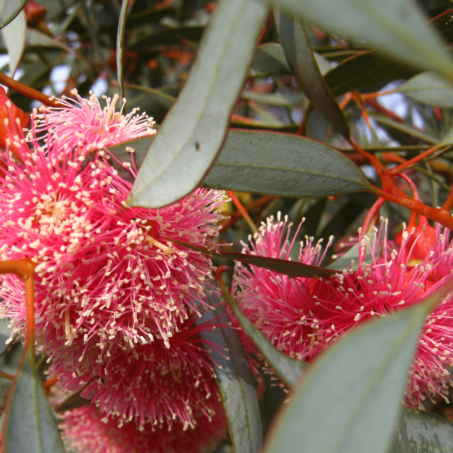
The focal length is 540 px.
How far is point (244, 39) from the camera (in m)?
0.078
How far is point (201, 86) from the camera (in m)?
0.084
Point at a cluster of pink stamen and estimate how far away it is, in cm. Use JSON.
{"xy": [367, 299], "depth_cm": 12.4}
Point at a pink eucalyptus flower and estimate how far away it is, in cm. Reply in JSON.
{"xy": [84, 234], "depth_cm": 10.5}
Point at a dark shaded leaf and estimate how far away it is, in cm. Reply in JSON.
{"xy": [268, 166], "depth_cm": 11.0}
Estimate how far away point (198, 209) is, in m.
0.115
